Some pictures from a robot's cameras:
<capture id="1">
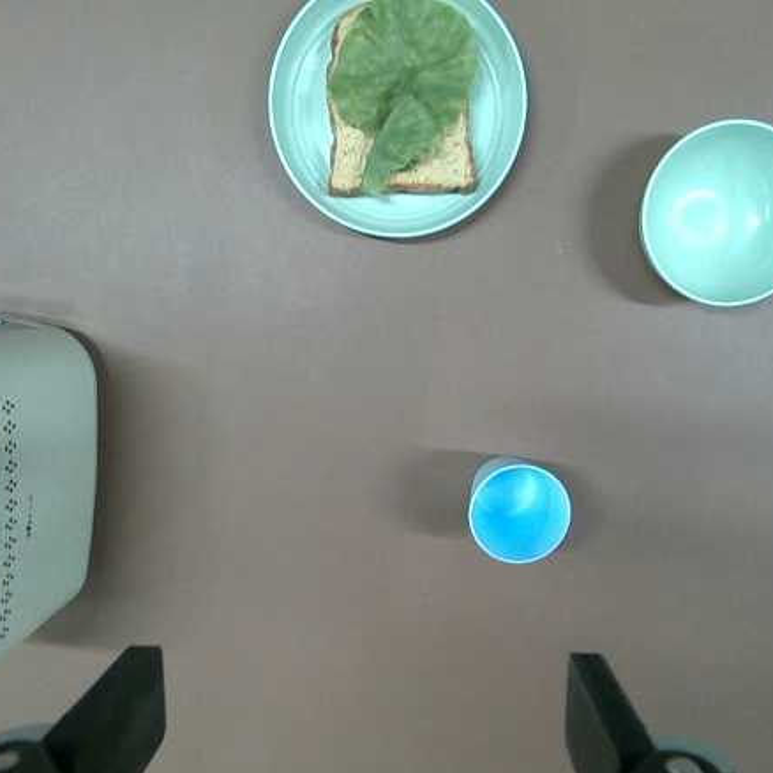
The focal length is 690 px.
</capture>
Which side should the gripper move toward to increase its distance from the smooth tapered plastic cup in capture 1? Left
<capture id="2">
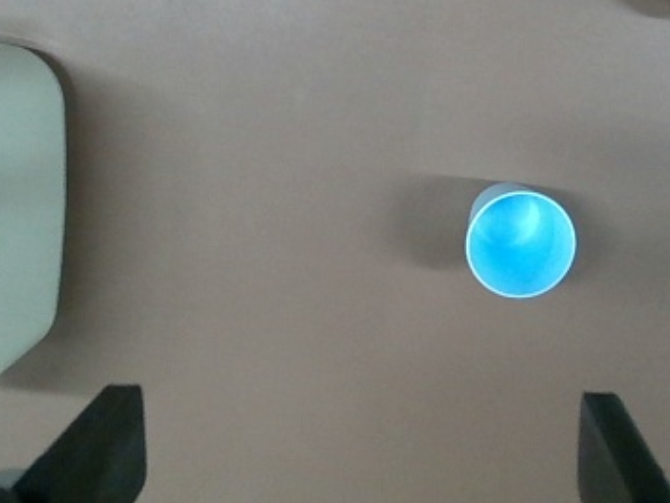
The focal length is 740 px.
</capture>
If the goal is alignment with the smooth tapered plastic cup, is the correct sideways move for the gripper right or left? Right
